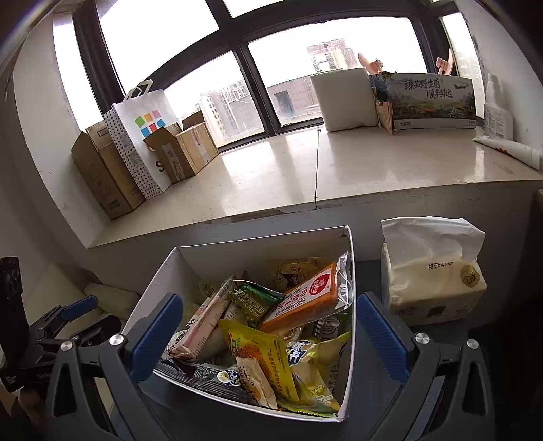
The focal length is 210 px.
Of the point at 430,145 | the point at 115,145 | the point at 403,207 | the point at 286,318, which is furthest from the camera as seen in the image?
the point at 115,145

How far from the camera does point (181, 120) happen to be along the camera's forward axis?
79.0 cm

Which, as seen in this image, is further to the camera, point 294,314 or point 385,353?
point 294,314

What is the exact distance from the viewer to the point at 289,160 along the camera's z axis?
0.452 m

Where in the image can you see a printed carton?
[431, 102]

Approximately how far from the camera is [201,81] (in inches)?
26.28

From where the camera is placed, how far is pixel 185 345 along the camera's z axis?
0.198 meters

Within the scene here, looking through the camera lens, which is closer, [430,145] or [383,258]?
[383,258]

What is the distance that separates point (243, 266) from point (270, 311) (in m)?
0.091

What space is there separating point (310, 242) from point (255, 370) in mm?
164

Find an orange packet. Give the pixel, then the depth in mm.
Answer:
(305, 300), 210 mm

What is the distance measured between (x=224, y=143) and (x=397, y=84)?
2.374 feet

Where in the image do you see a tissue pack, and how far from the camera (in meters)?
[431, 278], 0.175 meters

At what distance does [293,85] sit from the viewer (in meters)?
0.635

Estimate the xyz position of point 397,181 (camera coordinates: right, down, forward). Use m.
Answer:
(0.188, -0.077, 0.252)

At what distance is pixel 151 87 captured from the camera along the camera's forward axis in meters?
0.672

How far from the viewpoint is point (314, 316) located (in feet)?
0.654

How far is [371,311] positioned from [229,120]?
88.7 cm

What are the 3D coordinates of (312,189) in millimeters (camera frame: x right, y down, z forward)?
(69, -71, 316)

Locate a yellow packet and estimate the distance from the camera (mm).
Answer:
(261, 360), 180 mm

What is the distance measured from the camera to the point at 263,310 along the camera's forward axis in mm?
252
